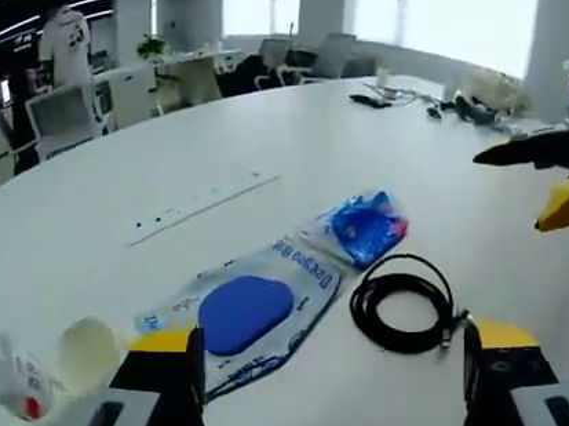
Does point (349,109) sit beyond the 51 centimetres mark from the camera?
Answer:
yes
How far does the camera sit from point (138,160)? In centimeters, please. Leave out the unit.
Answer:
61.5
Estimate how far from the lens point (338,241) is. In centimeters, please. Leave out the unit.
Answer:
35.0
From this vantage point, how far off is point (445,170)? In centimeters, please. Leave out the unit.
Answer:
56.0
